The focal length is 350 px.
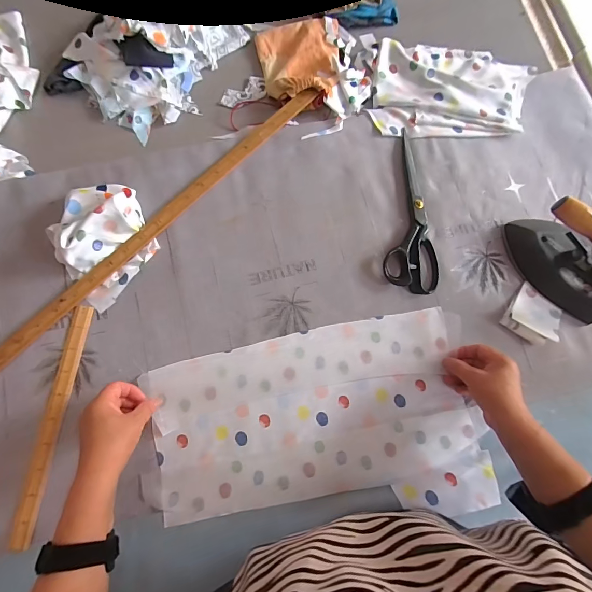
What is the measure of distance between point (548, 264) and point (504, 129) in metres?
0.260

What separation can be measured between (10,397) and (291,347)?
423 mm

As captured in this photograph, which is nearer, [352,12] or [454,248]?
[454,248]

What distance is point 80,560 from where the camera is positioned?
347 mm

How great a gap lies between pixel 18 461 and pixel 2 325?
0.205m

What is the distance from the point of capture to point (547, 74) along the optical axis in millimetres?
668

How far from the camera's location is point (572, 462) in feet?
1.279

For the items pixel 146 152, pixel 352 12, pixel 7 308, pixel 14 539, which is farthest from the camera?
pixel 352 12

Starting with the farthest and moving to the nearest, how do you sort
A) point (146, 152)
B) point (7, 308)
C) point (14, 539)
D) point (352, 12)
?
point (352, 12)
point (146, 152)
point (7, 308)
point (14, 539)

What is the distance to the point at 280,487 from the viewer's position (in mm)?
498

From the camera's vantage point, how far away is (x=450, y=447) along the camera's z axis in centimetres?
51.8

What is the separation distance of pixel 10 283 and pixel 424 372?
66.8cm

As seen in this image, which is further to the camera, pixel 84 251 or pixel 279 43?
pixel 279 43

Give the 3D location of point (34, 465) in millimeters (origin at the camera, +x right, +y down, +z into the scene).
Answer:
(-367, 237, 489)

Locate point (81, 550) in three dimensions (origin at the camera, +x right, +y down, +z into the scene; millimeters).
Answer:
(-216, 256, 351)

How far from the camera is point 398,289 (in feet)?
1.860

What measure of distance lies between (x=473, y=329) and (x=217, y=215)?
0.458 meters

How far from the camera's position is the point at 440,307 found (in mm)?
566

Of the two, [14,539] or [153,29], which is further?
[153,29]

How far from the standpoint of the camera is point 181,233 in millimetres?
571

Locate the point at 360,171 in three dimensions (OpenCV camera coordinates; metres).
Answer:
(0.112, -0.218, 0.612)

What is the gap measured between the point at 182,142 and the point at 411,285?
467 millimetres

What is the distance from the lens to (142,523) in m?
0.484
